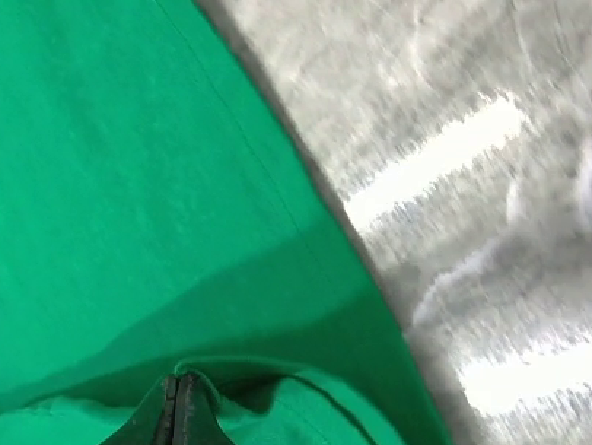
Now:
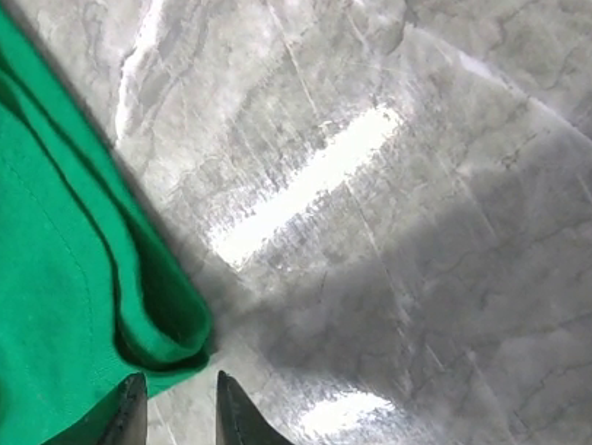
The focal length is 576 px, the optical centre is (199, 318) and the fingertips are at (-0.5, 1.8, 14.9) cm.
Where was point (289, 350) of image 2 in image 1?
out of view
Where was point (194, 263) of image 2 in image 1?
[468, 441]
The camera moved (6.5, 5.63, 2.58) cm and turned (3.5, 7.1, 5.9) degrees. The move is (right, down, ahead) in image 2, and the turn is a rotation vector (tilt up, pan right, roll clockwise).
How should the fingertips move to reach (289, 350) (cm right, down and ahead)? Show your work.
Match in image 1: out of view, so can't triangulate
Depth ~ 14.9 cm
Right of the camera = (x - centre x) * depth / focal length = (289 - 199) * 14.9 / 576 = 2.3 cm
Down from the camera = (y - centre y) * depth / focal length = (350 - 318) * 14.9 / 576 = 0.8 cm
Offset = (right, down, depth) - fingertips = (2.3, 0.8, 14.9) - (-0.5, 1.8, 14.9) = (2.8, -1.0, 0.0) cm
Between the fingers? maybe
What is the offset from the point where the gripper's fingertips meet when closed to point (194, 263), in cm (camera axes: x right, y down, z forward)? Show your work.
Match in image 1: (468, 441)
Lens distortion: small
With the camera's turn undone = (468, 441) rotated by (-3.5, -7.1, -5.9) degrees = (401, 447)
Disparity in x = 401 - 194 = 207 px
Pixels from centre = 401 - 199 = 202 px
Depth = (focal length * move right - pixels from centre * move ahead) / disparity = (576 * 6.5 - 202 * 2.58) / 207 = (3744 - 521.16) / 207 = 3222.84 / 207 = 15.6 cm
Right of the camera = (x - centre x) * depth / focal length = (194 - 199) * 15.6 / 576 = -0.1 cm
Down from the camera = (y - centre y) * depth / focal length = (263 - 318) * 15.6 / 576 = -1.5 cm
Offset = (right, down, depth) - fingertips = (-0.1, -1.5, 15.6) - (-0.5, 1.8, 14.9) = (0.4, -3.3, 0.7) cm
Between the fingers? no
